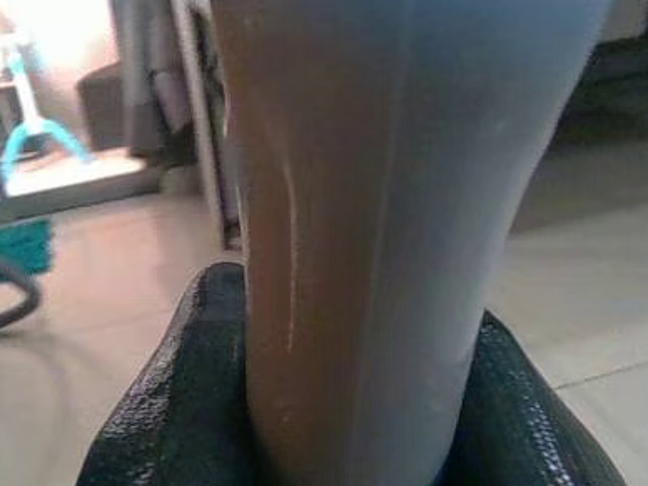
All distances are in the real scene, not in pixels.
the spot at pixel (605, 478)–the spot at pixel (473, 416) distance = 0.012 metres.
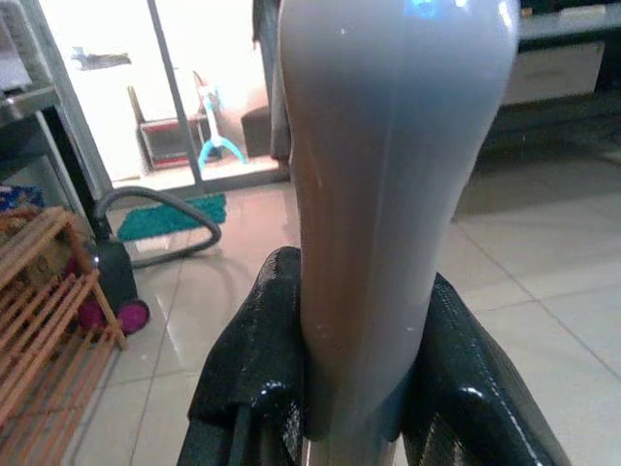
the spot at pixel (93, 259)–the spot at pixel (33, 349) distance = 0.297 metres.
